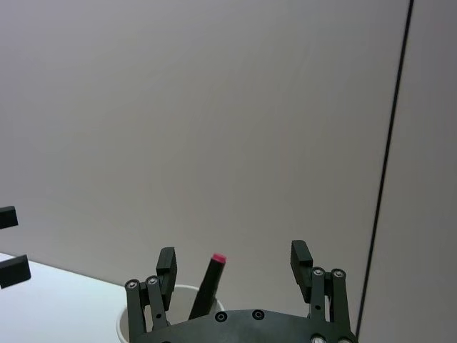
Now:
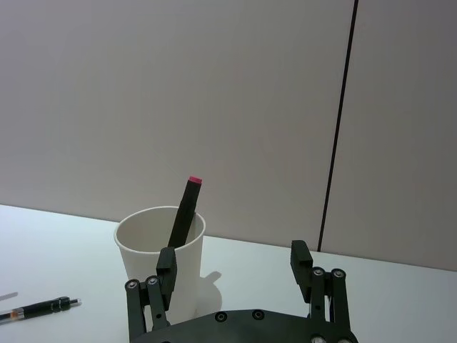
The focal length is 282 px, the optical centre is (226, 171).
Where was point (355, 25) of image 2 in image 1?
[403, 99]
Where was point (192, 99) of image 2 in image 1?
[222, 164]
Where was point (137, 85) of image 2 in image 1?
[166, 145]
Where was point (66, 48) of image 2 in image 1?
[102, 105]
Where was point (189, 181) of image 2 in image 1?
[212, 260]
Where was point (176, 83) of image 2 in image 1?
[206, 146]
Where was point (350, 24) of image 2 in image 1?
[399, 98]
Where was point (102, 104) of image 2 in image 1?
[129, 162]
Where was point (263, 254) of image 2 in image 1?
out of view
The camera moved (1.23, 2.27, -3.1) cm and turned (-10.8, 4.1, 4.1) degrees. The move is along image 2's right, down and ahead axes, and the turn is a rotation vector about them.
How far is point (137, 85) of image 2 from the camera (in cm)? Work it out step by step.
Same point in image 1: (166, 145)
Lens distortion: small
Without the rotation = (166, 145) rotated by (10.8, -4.1, -4.1) degrees = (138, 94)
Disparity in y = 94 − 85 = 9 px, too small to triangulate
Depth ≈ 40.9 cm
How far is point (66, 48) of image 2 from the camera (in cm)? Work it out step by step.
Same point in image 1: (102, 105)
Lens distortion: small
Without the rotation = (102, 105) rotated by (10.8, -4.1, -4.1) degrees = (61, 53)
Disparity in x = 61 − 66 = -5 px, too small to triangulate
Depth ≈ 41.3 cm
